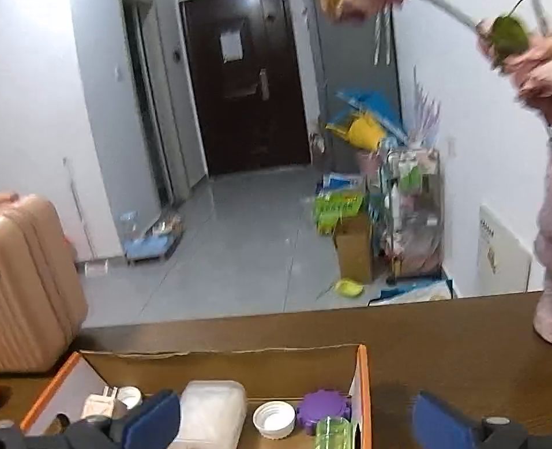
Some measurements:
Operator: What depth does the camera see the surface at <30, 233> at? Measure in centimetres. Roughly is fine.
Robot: 51
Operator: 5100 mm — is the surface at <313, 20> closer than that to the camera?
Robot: Yes
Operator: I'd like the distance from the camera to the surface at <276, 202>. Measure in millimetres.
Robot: 3737
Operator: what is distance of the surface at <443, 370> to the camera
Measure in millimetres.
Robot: 434
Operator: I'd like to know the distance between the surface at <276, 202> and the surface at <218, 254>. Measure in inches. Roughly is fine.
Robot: 40
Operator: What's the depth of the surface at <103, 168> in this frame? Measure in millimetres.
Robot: 2757
